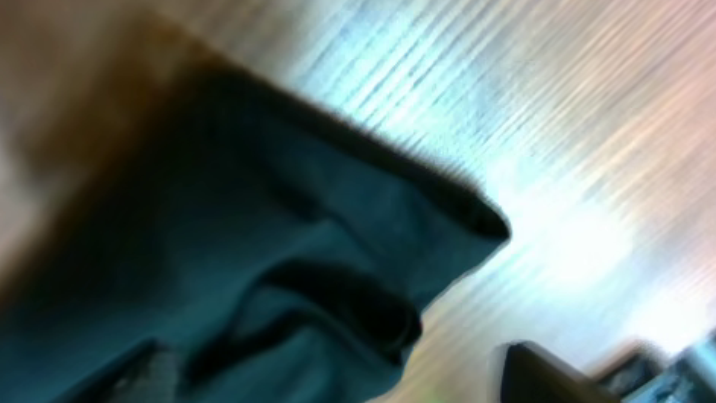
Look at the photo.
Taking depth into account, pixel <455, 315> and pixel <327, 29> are fourteen centimetres apart.
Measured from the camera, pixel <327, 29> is eleven centimetres away.
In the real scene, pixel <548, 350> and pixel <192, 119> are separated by twenty-three centimetres, point to point.
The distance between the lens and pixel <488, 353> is twenty-five centimetres.
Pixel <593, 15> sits fourteen centimetres from the camera.
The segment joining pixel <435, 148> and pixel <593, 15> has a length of six centimetres.
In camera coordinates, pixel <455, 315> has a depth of twenty-one centimetres.
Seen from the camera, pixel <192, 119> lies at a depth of eleven centimetres.
